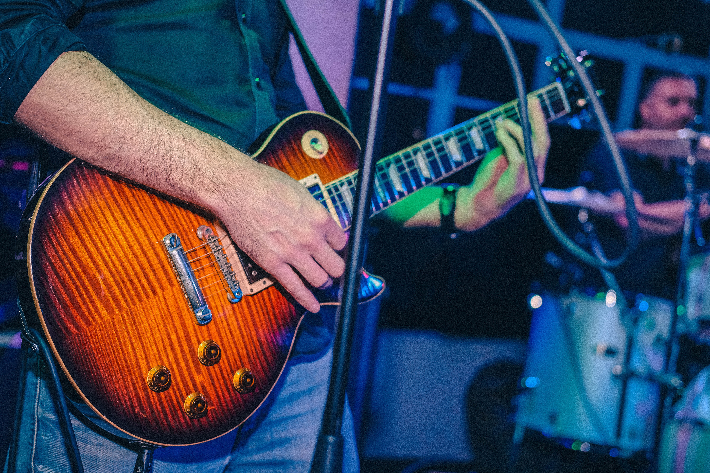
How far from the black wristwatch @ column 448, row 208 is the guitar bridge @ column 221, row 261?
A) 19.9 cm
B) 37.6 cm
B
Please tell me the depth of the guitar bridge @ column 221, row 261 as seen from the camera.
A) 168.3 cm
B) 108.5 cm
C) 69.9 cm
C
How far is point column 108, row 202 from point column 129, row 321?
A) 25.0 cm
B) 5.8 cm
C) 2.8 cm
D) 12.1 cm
D
From where this photo was taken, how far away is the black wristwatch?
A) 66.4 cm
B) 47.0 cm
C) 93.6 cm
C
Along the viewing direction, how far away is point column 108, row 202?
A) 44.0 cm
B) 63.6 cm
C) 30.5 cm
B
I'm wondering how far point column 70, row 388 is from point column 147, row 21.
A) 18.4 cm
B) 39.5 cm
B
Which of point column 147, row 21 and point column 70, row 388 is at the greater distance from the camera?
A) point column 70, row 388
B) point column 147, row 21
B
Give the depth of point column 129, row 321 relative to the camera.
A) 62.3 cm
B) 122.2 cm
C) 239.7 cm
D) 31.8 cm
A
